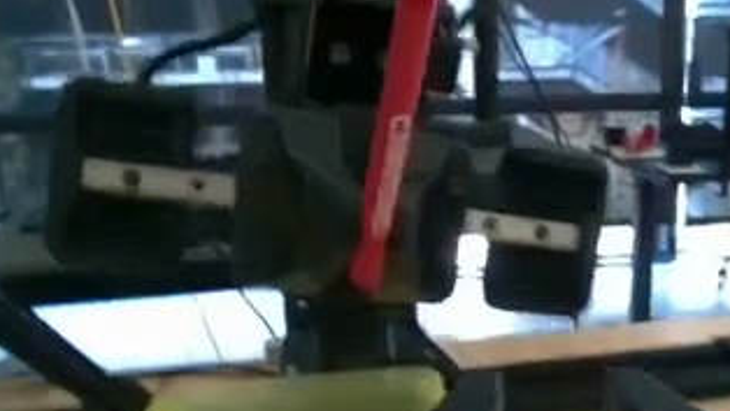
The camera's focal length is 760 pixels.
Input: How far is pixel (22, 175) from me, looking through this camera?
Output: 348.7 centimeters
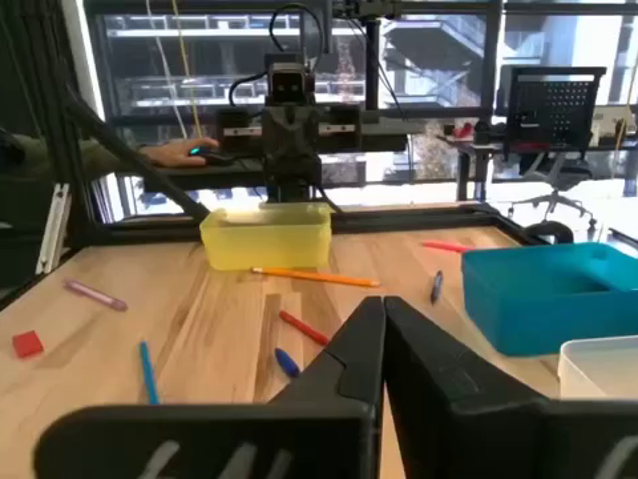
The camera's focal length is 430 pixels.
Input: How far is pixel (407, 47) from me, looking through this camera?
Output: 346.6 centimeters
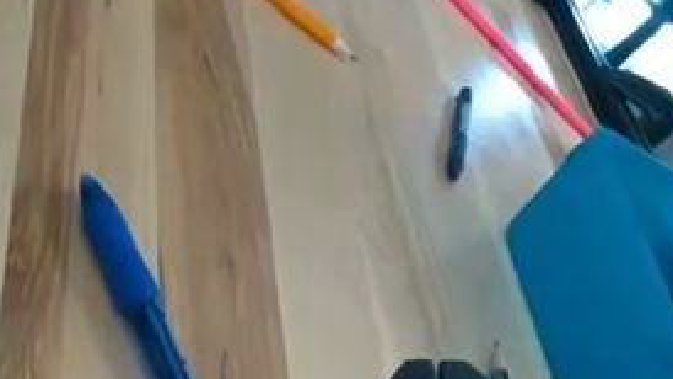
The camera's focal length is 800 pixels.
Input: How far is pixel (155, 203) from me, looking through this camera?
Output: 25.4 centimeters
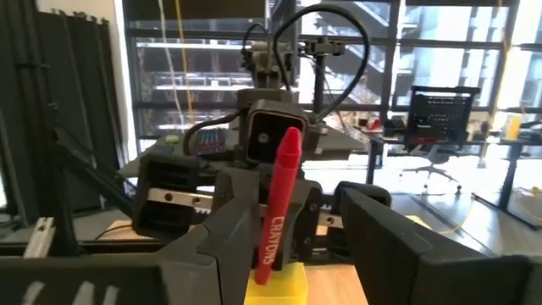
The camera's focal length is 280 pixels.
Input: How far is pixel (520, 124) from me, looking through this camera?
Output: 226.0 centimeters
